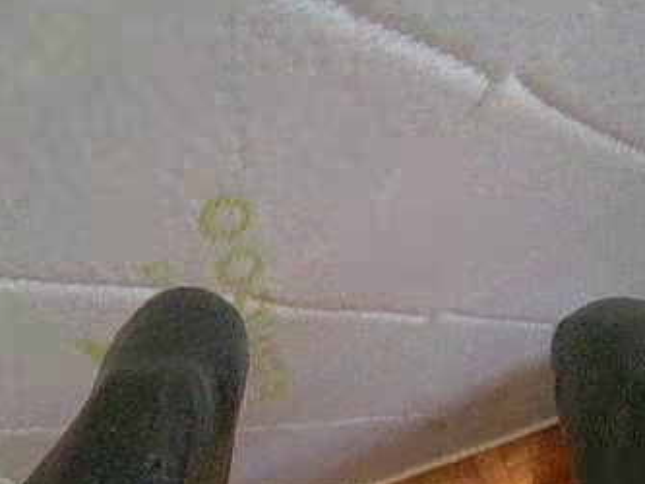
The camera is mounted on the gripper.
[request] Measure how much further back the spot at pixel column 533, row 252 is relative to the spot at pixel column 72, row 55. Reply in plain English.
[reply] The difference in camera distance, the spot at pixel column 533, row 252 minus the spot at pixel column 72, row 55, is 5.9 inches.
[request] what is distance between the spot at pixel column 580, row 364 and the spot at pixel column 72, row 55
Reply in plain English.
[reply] The real-world distance between the spot at pixel column 580, row 364 and the spot at pixel column 72, row 55 is approximately 4.5 inches.
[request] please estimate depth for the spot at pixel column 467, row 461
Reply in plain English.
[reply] The spot at pixel column 467, row 461 appears at a camera distance of 26.0 inches.
